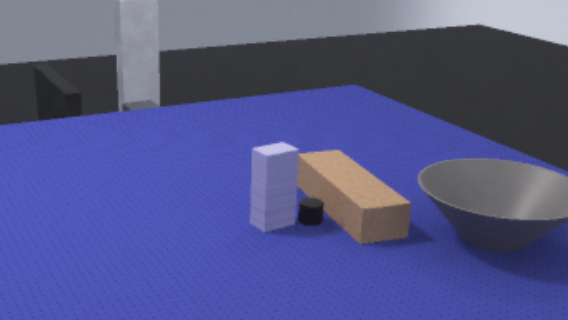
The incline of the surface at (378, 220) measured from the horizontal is 90°.
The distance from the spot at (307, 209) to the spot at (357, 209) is 6.0 cm.
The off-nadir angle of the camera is 70°.
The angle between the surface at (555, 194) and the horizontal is 49°.
